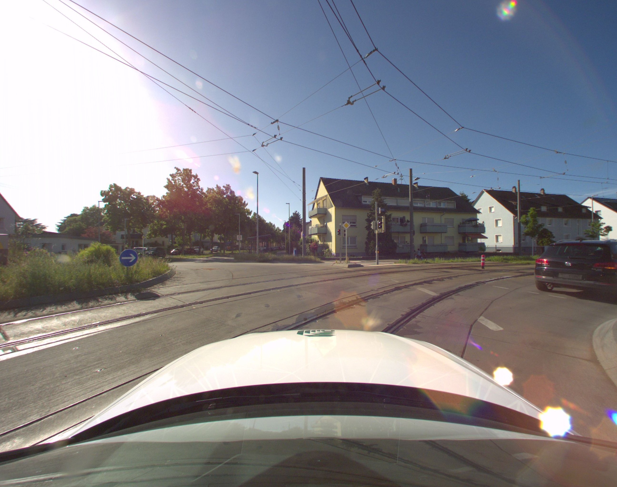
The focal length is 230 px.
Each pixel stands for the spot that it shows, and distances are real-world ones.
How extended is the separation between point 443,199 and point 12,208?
5969cm

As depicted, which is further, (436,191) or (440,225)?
(436,191)

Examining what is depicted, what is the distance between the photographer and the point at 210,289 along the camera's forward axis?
7.50 m

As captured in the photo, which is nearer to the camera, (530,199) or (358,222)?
(358,222)

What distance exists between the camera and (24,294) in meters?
5.64

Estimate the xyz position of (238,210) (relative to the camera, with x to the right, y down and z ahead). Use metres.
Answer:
(-14.71, -6.20, 45.94)

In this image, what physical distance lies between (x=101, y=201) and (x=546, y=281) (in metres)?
49.0

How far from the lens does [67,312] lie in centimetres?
530

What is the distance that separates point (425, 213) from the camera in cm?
3395

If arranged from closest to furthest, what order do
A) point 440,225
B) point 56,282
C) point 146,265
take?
point 56,282 < point 146,265 < point 440,225

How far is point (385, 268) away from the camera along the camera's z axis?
1424cm

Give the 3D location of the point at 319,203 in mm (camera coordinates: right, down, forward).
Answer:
(1031, -6072, 37013)

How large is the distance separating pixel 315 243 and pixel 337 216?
525 centimetres

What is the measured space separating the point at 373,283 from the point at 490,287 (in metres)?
3.94

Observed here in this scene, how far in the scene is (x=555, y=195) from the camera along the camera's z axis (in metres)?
48.1

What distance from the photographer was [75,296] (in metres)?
6.17

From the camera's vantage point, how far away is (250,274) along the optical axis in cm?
1095

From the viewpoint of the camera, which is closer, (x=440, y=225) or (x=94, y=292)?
(x=94, y=292)

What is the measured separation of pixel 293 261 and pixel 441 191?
107ft

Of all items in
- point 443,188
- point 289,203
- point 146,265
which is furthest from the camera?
point 443,188

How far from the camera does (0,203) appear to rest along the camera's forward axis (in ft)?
95.1

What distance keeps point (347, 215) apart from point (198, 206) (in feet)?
78.3

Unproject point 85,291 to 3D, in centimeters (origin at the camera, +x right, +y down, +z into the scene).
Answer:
(-630, 135, 640)
